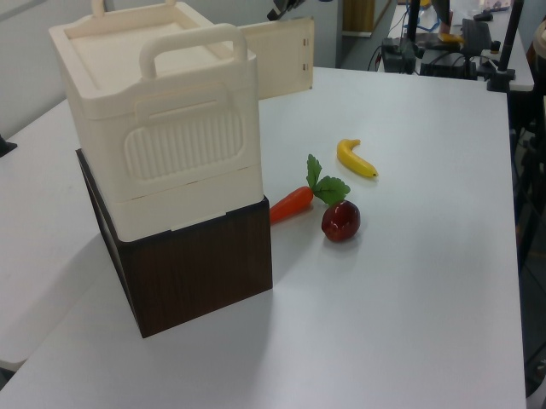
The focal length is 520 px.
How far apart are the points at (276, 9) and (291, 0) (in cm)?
4.1
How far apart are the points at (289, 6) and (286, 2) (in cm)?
4.2
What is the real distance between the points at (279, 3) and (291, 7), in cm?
3.8
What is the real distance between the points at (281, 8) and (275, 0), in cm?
2.2
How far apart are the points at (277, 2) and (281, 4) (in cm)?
0.8
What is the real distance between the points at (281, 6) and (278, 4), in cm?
1.6
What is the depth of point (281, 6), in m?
1.02
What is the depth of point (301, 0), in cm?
104.6
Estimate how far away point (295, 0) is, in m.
1.03
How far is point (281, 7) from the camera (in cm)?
102.3
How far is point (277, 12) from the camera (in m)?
1.06
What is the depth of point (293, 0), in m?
1.03
